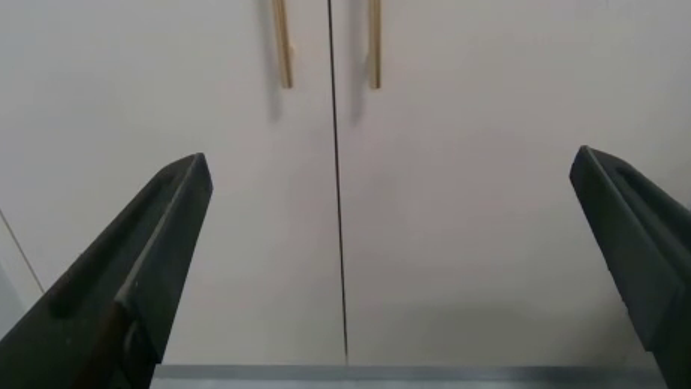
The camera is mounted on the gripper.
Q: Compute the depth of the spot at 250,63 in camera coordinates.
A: 42.7 cm
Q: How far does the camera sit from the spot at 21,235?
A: 54.4 cm
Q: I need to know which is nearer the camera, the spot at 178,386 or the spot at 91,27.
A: the spot at 91,27
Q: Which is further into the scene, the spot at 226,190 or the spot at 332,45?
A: the spot at 226,190
